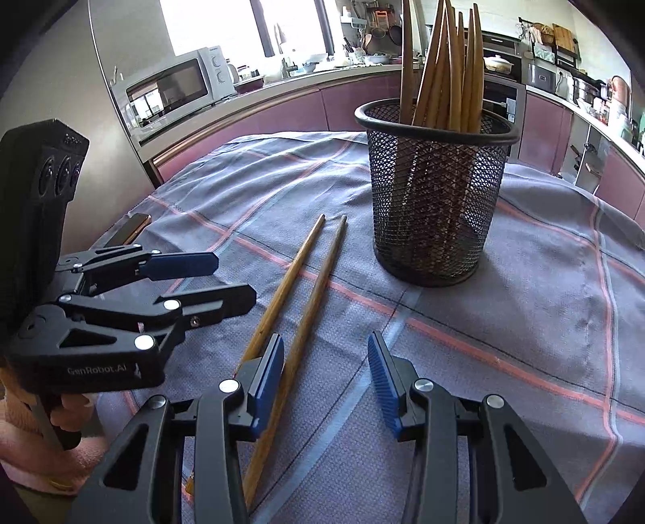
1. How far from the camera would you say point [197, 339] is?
~15.3 centimetres.
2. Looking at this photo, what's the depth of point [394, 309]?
~14.1 centimetres.
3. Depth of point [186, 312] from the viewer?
~10.0 centimetres.
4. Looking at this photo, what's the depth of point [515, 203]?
~17.5 centimetres.
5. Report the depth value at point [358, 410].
~10.9 centimetres.
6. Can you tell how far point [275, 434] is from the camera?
~10.7 centimetres.
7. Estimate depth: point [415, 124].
~12.8 centimetres.
